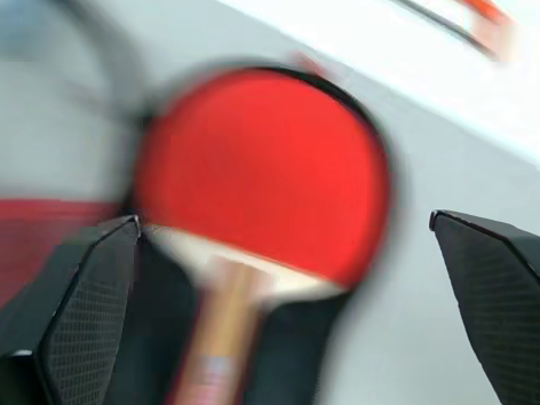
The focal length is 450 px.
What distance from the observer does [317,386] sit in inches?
9.69

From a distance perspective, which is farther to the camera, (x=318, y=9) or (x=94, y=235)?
(x=318, y=9)

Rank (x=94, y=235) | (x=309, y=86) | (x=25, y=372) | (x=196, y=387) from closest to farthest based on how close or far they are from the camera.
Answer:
(x=25, y=372)
(x=94, y=235)
(x=196, y=387)
(x=309, y=86)

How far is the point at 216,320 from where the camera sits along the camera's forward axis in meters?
0.250

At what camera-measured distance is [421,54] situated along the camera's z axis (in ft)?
1.349

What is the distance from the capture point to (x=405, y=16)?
1.421 feet

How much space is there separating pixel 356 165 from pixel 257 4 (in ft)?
0.581

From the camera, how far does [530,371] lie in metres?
0.074

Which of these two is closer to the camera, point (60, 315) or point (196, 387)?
point (60, 315)

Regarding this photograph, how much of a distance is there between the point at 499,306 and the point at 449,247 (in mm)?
22

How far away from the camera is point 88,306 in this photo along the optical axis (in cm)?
7.2

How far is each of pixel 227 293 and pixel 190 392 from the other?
0.056m

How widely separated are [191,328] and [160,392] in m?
0.035

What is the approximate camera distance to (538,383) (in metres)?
0.073

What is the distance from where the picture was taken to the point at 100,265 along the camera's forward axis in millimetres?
78

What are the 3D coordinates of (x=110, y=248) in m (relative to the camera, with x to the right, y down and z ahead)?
(-0.030, 0.009, 0.084)

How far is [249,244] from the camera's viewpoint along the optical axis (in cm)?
27.6

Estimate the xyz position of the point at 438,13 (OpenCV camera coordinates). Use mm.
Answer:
(166, -187, 451)

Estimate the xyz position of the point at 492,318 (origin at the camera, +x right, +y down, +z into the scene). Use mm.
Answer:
(40, 21, 85)

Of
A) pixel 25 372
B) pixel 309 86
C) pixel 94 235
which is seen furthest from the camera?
pixel 309 86

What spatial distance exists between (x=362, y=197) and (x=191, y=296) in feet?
0.434

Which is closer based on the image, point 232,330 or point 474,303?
point 474,303

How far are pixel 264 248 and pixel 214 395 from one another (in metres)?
0.087
